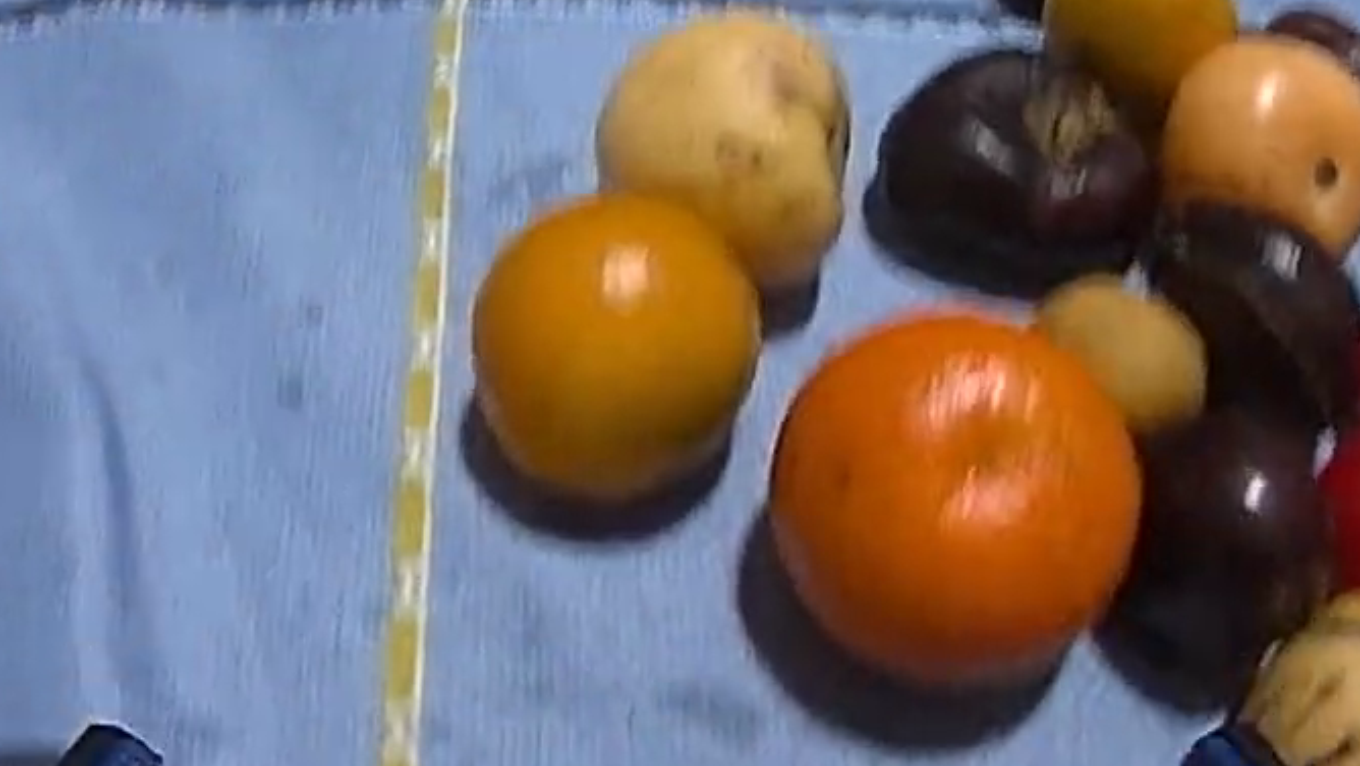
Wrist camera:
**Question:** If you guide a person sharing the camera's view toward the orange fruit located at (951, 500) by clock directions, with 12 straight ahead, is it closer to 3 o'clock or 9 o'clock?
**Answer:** 3 o'clock

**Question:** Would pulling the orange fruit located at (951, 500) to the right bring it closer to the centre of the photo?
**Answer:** no

